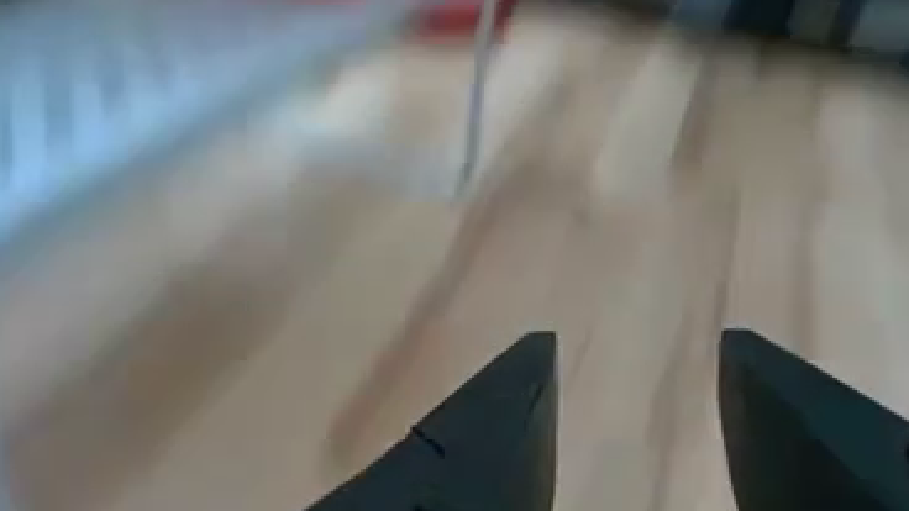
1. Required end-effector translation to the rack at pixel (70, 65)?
The displacement from the fingertips to the rack at pixel (70, 65) in the end-effector frame is 13.3 centimetres left, 2.5 centimetres up and 9.9 centimetres forward.
